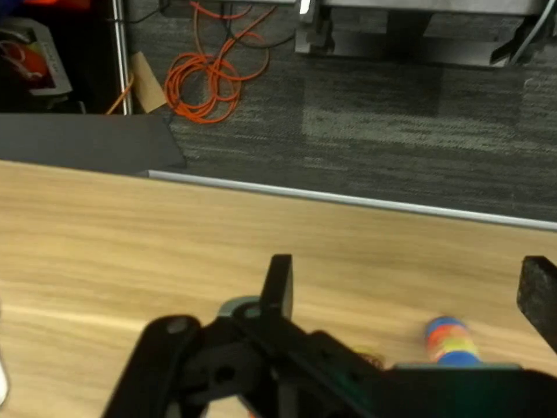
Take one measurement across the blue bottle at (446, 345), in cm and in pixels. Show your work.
Real size ≈ 3.3 cm
Edges: (428, 353), (471, 335)
Apparent size = √((471 − 428)² + (353 − 335)²) = 47 px
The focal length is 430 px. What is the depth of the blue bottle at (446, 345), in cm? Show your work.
Distance from the camera = focal length × real size ÷ apparent size = 430 × 3.3 ÷ 47 = 30.2 cm
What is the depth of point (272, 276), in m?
0.14
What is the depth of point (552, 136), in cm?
131.3
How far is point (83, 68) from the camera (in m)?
1.38
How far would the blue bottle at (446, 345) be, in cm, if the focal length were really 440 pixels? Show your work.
Distance from the camera = focal length × real size ÷ apparent size = 440 × 3.3 ÷ 47 = 30.9 cm
